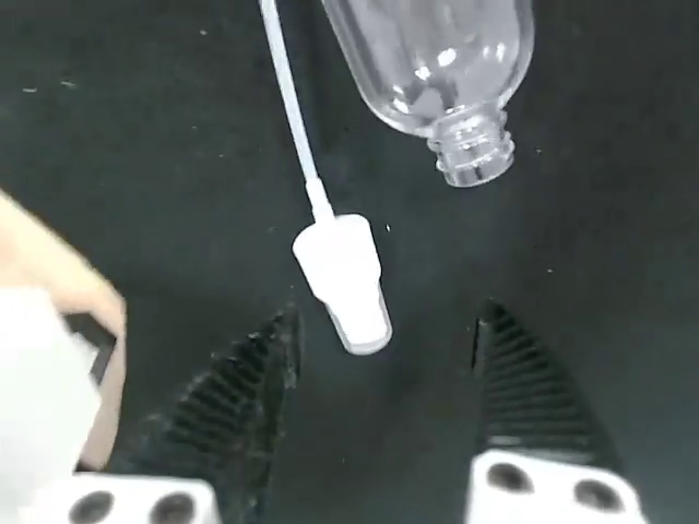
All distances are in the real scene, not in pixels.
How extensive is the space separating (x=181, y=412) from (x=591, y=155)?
0.146m

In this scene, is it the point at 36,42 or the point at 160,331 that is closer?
the point at 36,42

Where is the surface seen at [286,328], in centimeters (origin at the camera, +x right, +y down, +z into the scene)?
(-1.4, 1.7, 12.2)

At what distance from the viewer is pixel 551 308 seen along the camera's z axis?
0.616 feet

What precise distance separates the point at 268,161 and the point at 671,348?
0.591 ft

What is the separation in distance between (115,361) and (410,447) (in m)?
0.120

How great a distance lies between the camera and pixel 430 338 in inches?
7.31

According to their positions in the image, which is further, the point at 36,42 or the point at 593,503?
the point at 36,42

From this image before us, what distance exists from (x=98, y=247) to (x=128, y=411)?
65mm

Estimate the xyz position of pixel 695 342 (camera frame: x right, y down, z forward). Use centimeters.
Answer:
(14.6, 3.5, 20.6)

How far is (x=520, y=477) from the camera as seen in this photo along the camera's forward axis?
7.7cm

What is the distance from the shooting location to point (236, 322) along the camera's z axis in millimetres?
171

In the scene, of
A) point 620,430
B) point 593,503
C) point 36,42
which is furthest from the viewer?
point 620,430

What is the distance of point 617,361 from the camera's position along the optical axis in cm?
20.3

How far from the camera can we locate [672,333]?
0.662 feet

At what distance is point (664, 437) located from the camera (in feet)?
0.745

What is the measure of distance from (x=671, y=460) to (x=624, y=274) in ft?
0.376

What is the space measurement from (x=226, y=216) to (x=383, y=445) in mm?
117

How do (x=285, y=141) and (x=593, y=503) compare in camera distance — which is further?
(x=285, y=141)

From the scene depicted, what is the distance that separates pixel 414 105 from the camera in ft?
0.386

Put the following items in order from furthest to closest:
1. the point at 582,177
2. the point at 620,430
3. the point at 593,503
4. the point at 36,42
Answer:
the point at 620,430
the point at 582,177
the point at 36,42
the point at 593,503

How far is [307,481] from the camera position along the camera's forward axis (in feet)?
0.683

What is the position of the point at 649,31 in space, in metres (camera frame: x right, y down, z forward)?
(0.092, -0.068, 0.149)
